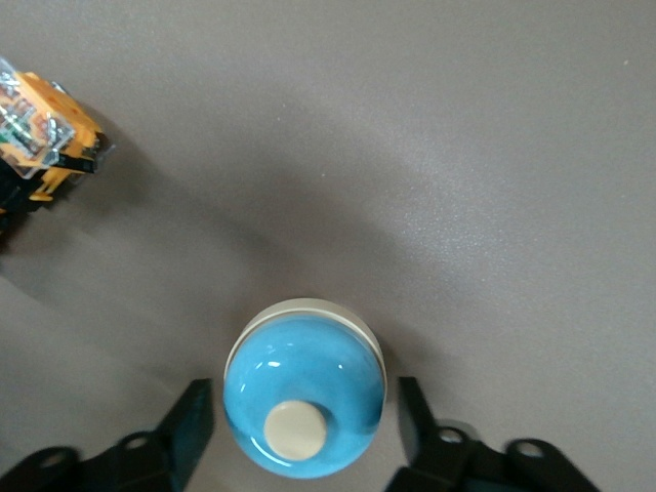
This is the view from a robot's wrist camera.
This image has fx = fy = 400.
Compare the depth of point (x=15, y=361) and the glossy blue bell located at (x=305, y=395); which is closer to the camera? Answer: The glossy blue bell located at (x=305, y=395)
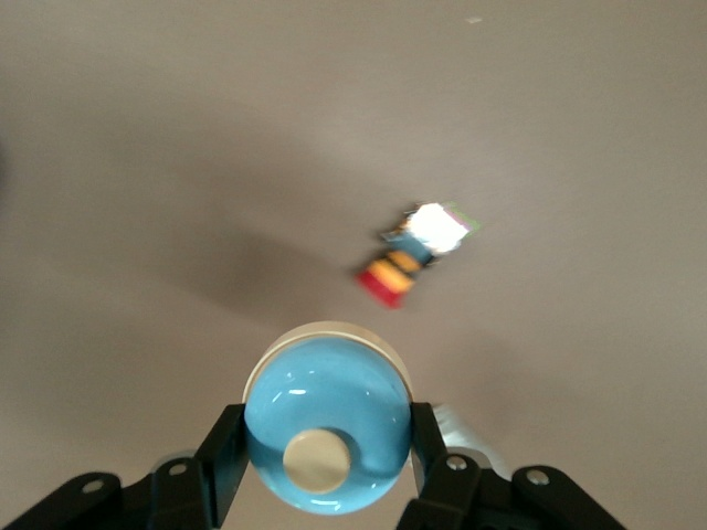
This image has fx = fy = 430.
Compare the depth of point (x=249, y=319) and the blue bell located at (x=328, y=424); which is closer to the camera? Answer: The blue bell located at (x=328, y=424)
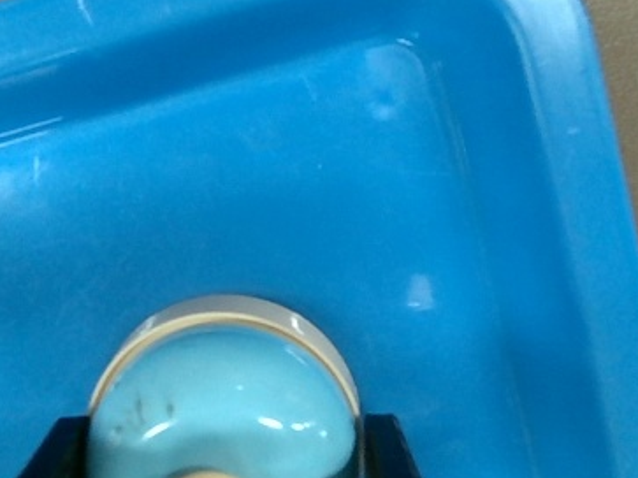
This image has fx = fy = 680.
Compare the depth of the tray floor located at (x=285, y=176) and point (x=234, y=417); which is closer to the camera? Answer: Point (x=234, y=417)
